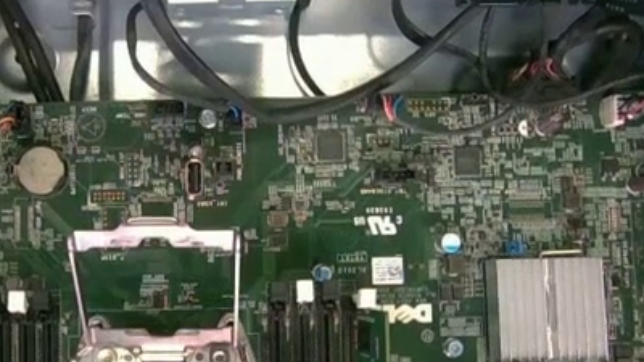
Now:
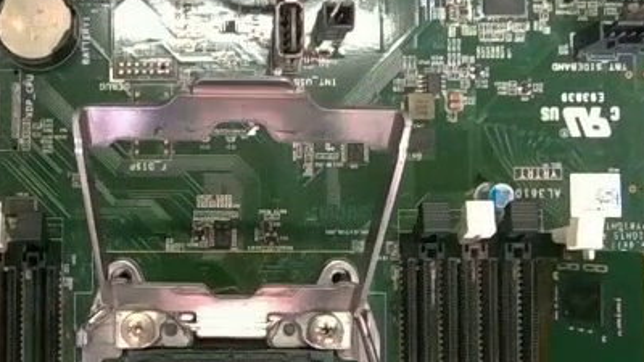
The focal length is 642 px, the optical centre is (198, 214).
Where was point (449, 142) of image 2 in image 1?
[297, 239]
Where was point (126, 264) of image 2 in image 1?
[99, 318]
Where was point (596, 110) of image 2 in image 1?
[387, 218]
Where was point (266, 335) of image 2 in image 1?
[184, 360]
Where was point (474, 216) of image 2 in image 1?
[301, 289]
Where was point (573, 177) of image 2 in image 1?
[374, 260]
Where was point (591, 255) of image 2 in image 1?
[367, 311]
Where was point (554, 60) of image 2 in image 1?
[361, 187]
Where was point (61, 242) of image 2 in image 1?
[60, 305]
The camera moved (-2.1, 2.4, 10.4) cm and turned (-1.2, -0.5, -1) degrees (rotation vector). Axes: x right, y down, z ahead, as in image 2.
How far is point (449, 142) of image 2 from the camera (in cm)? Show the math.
In image 1: (297, 239)
Lens distortion: small
Without the rotation = (297, 239) rotated by (1.2, 0.5, 1) degrees = (302, 227)
Disparity in x = 302 − 449 = -147 px
Pixels from centre = 302 − 198 = 104 px
Depth = (focal length × move right − pixels from centre × move ahead) / disparity = (642 × (-2.1) − 104 × 10.4) / (-147) = (-1348.2 − 1081.6) / (-147) = -2429.8 / (-147) = 16.5 cm
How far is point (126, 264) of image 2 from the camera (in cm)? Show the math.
In image 1: (99, 318)
Lens distortion: small
Without the rotation = (99, 318) rotated by (1.2, 0.5, 1) degrees = (103, 302)
Disparity in y = 302 − 264 = 38 px
Pixels from centre = 302 − 214 = 88 px
Depth = (focal length × move down − pixels from centre × move ahead) / disparity = (642 × 2.4 − 88 × 10.4) / 38 = (1540.8 − 915.2) / 38 = 625.6 / 38 = 16.5 cm
